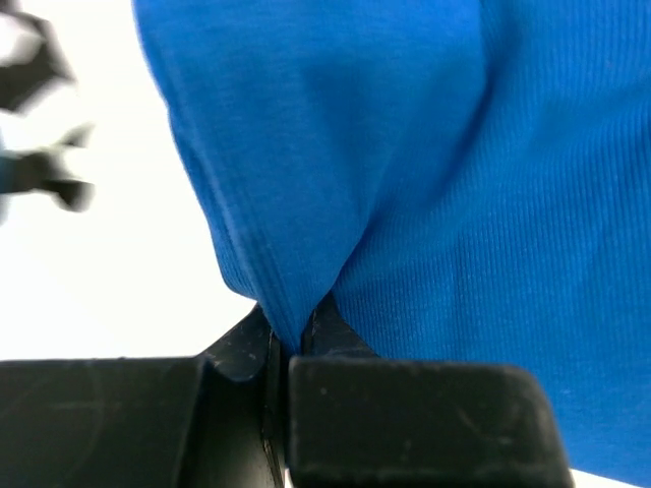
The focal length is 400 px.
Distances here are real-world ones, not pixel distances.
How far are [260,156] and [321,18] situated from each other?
41 millimetres

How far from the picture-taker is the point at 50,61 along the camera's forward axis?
0.192m

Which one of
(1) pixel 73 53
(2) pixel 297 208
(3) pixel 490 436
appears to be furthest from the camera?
(1) pixel 73 53

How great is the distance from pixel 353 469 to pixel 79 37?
22.7cm

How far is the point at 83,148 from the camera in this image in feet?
0.674

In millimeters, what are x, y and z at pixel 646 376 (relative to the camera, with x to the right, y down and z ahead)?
(106, 41, 127)

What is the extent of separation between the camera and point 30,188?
21.8cm

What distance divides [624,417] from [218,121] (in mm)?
158

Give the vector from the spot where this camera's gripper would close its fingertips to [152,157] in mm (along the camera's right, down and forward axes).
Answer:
(-76, -61, 46)

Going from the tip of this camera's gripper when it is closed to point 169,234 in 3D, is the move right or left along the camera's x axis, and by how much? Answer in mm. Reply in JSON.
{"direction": "left", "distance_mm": 72}

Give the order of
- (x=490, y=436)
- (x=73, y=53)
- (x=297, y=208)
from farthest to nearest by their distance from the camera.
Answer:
(x=73, y=53) → (x=297, y=208) → (x=490, y=436)

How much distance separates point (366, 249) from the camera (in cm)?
12.6

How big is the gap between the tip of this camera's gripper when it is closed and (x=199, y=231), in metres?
0.078

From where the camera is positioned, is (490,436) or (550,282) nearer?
(490,436)

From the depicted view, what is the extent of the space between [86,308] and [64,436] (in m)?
0.244

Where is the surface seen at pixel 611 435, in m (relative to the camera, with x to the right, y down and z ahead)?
(0.101, 0.064, 0.135)

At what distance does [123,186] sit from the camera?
20.6cm

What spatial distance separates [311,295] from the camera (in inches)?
4.36

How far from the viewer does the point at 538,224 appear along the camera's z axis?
124 millimetres

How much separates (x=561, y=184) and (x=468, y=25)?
0.181 feet

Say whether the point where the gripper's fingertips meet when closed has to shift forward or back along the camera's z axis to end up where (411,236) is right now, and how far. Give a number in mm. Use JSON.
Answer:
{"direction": "back", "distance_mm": 24}

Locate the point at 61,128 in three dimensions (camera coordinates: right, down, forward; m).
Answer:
(-0.132, -0.061, 0.203)

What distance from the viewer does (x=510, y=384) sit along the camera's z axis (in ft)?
0.110

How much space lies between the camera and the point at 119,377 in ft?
0.112

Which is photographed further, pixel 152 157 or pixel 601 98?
pixel 152 157

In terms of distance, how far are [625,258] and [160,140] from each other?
0.628 feet

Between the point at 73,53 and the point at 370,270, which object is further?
the point at 73,53
